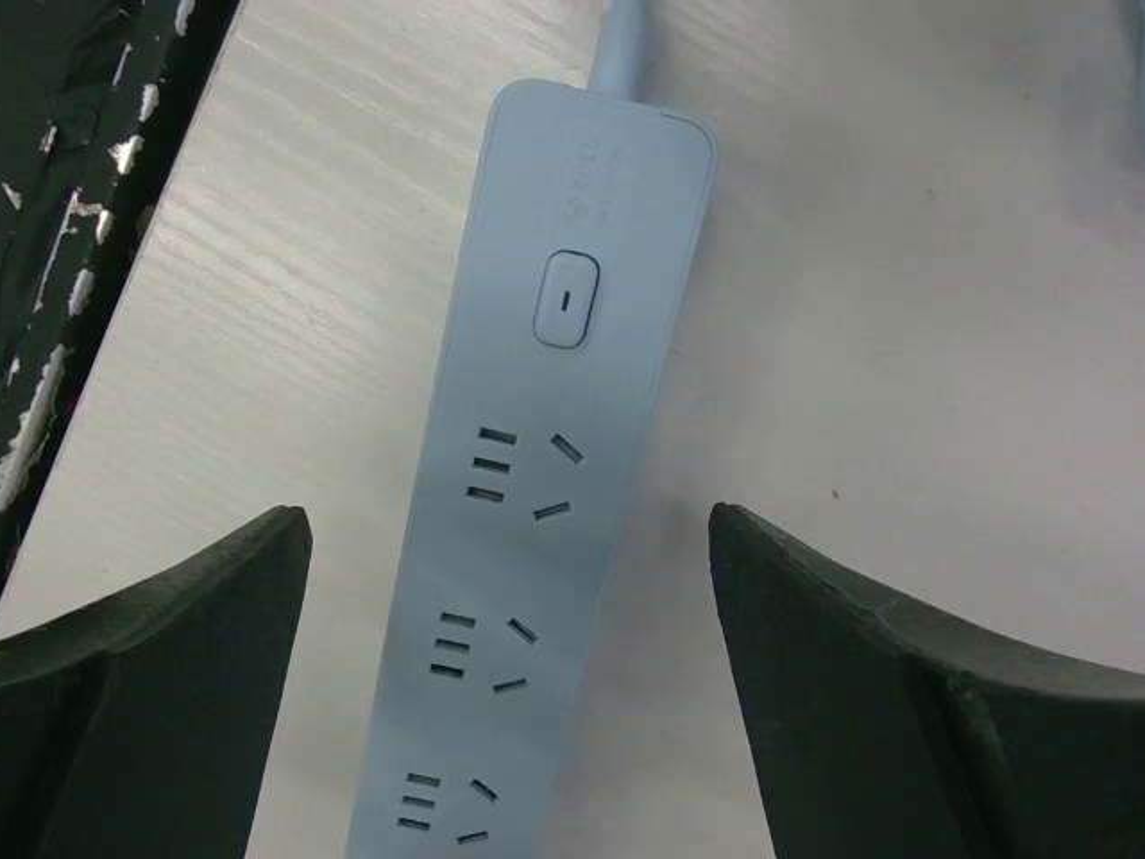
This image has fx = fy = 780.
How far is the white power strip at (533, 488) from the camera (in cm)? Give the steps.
Actual size ≈ 4.3 cm
Edge pixels: (420, 463), (626, 509)
Size in pixels = √((626 - 420)² + (509 - 463)²) = 211 px
Distance from the camera = focal length · actual size / size in pixels = 780 · 4.3 / 211 = 15.9 cm
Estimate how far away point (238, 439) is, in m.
0.188
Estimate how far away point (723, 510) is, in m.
0.143
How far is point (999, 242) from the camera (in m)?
0.170
